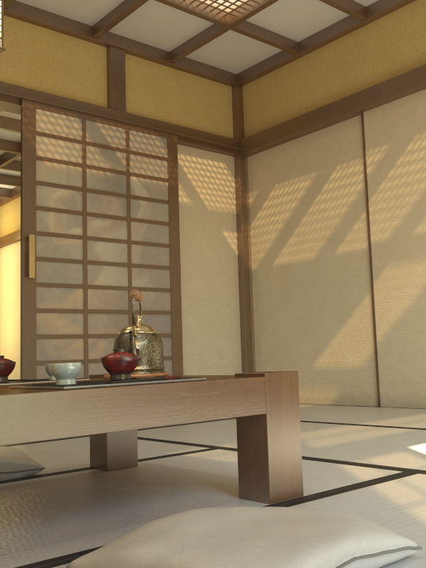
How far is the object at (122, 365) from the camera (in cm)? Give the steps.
Edges: (101, 359), (138, 359)
Physical size ≈ 10.1 cm
Apparent size = 138 - 101 = 37 px
Focal length ≈ 670 px
Depth = focal length × physical size / apparent size = 670 × 10.1 / 37 = 182.9 cm
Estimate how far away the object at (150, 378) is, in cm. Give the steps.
Edges: (110, 379), (182, 377)
Physical size ≈ 18.2 cm
Apparent size = √((182 - 110)² + (379 - 377)²) = 72 px
Depth = focal length × physical size / apparent size = 670 × 18.2 / 72 = 169.4 cm
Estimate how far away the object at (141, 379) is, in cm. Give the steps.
Edges: (110, 379), (173, 378)
Physical size ≈ 15.9 cm
Apparent size = √((173 - 110)² + (379 - 378)²) = 63 px
Depth = focal length × physical size / apparent size = 670 × 15.9 / 63 = 169.1 cm
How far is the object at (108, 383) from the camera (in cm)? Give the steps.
Edges: (12, 387), (206, 378)
Physical size ≈ 50.1 cm
Apparent size = √((206 - 12)² + (387 - 378)²) = 194 px
Depth = focal length × physical size / apparent size = 670 × 50.1 / 194 = 173.0 cm
